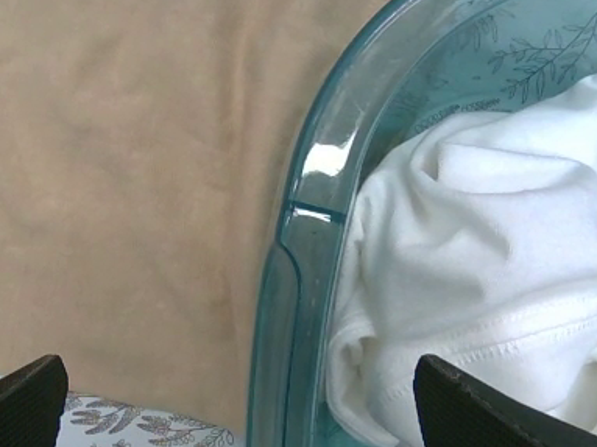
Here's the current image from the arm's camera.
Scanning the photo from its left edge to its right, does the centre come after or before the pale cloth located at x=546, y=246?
Before

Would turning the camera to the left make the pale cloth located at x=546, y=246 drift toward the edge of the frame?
Yes

